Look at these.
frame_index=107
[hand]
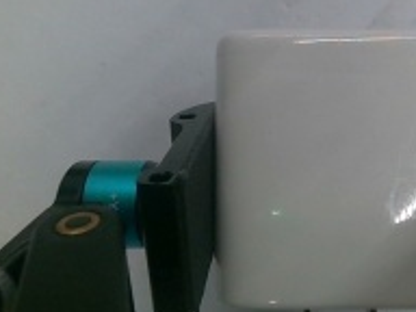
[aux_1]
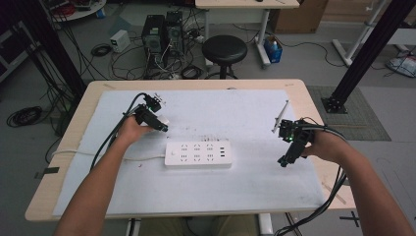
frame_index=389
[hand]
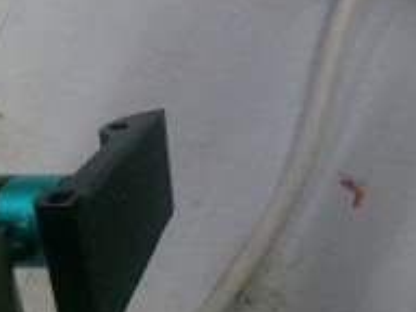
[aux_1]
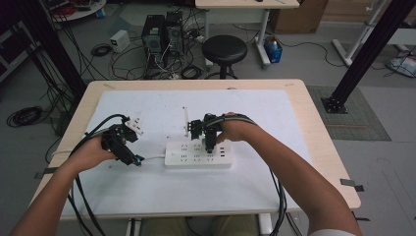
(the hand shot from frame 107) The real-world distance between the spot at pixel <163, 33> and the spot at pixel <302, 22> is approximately 41 millimeters.
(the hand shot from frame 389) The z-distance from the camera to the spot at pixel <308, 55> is 170 millimeters.
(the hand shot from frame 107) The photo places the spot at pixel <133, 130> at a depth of 141 millimeters.
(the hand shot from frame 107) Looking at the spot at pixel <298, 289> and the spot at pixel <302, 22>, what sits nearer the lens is the spot at pixel <298, 289>.
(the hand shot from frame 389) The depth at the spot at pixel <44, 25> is 195 millimeters.
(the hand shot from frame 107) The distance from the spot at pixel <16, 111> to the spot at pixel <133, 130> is 35 millimeters.
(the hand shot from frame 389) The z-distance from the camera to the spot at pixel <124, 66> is 187 millimeters.
